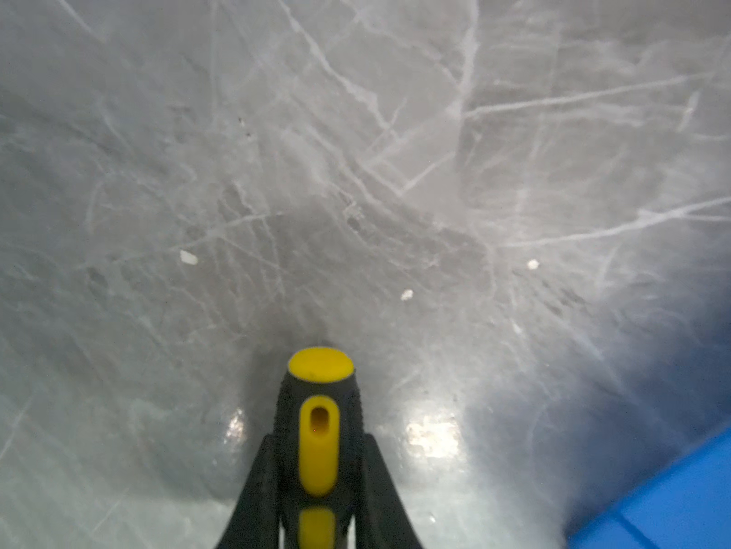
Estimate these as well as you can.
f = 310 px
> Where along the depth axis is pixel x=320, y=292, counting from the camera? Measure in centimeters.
Looks like 9.3 cm.
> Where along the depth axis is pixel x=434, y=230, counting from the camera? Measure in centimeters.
Looks like 9.6 cm.
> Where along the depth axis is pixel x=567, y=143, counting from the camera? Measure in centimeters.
Looks like 9.8 cm.
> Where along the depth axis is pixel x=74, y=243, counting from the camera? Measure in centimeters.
Looks like 8.4 cm.
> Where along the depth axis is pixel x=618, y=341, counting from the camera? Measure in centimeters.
Looks like 10.3 cm.
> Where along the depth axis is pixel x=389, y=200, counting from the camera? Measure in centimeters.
Looks like 9.4 cm.
